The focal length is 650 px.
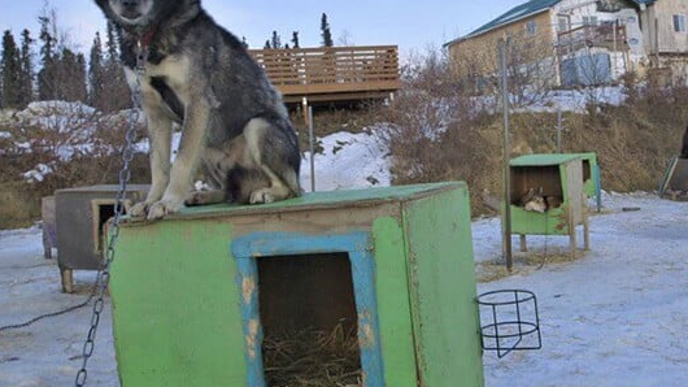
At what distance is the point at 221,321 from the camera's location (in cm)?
252

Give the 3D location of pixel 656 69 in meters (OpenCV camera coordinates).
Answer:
(12.37, -4.90, 24.39)

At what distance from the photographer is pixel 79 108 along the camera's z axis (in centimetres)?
2402

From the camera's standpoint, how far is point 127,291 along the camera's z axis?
2.63 metres

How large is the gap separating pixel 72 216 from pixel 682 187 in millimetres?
14624

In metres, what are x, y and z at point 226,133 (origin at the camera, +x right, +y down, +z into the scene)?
(-0.55, -0.29, 3.20)

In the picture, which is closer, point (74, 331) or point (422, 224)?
point (422, 224)

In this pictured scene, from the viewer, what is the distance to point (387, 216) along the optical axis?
89.0 inches

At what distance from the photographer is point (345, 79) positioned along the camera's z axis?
23.1 m

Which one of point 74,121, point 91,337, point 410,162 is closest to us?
point 91,337

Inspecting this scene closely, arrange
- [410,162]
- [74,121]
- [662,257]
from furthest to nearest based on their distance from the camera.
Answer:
[74,121], [410,162], [662,257]

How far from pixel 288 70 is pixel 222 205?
791 inches

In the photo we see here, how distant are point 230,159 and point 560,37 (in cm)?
2923

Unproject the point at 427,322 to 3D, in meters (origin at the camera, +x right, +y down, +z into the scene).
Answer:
(0.31, 0.47, 2.40)

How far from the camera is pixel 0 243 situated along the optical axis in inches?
608

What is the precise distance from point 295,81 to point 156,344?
2060cm

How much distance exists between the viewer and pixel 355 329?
3144 mm

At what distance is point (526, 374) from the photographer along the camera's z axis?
4.52 meters

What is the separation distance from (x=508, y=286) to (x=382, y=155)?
1158 cm

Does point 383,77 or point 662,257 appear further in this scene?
point 383,77

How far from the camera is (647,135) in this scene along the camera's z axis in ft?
70.5

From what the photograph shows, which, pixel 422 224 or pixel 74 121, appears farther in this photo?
pixel 74 121

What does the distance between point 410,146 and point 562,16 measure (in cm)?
1784
